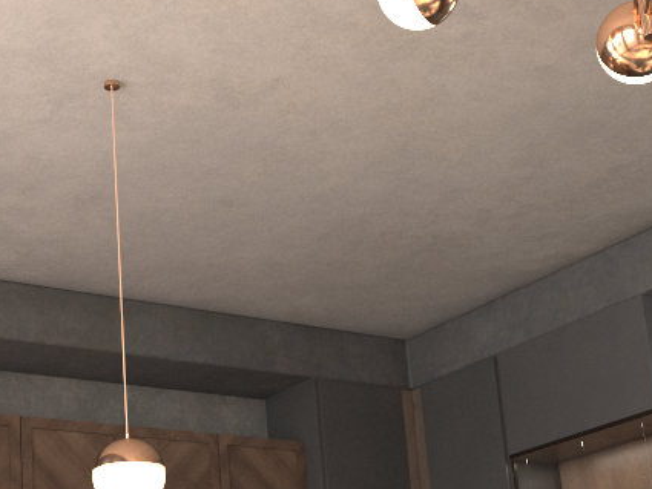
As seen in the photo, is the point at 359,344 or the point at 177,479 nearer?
the point at 177,479

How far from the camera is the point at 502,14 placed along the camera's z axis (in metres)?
4.70

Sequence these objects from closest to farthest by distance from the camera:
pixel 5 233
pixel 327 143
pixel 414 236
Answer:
pixel 327 143
pixel 5 233
pixel 414 236

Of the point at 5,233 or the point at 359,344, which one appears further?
the point at 359,344

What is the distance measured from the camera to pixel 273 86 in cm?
500

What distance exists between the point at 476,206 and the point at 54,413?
2.46 metres

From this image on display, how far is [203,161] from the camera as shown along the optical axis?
5.52 metres

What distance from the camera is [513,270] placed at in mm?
7024

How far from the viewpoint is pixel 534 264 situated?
6.97m

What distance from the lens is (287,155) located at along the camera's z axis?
5542 millimetres

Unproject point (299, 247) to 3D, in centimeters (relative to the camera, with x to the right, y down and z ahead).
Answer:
(-13, 2, 648)

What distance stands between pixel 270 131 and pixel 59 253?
4.85ft

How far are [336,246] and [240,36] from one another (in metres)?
2.00

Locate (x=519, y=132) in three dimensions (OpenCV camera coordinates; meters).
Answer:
(0.76, -0.44, 5.54)

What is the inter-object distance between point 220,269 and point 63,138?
5.22 ft

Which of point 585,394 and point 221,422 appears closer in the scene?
point 585,394

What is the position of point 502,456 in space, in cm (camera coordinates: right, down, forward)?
(93, 112, 713)

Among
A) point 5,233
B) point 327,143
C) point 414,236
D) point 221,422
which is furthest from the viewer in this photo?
point 221,422

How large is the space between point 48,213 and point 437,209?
1734 mm

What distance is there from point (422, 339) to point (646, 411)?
1.72 meters

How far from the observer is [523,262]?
6937 millimetres

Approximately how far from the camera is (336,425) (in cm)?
741

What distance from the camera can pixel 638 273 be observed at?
261 inches
